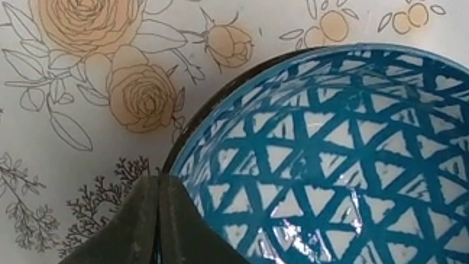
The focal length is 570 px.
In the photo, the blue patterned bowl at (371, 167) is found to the right of the gripper.
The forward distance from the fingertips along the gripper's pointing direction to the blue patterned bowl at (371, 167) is 33 millimetres.
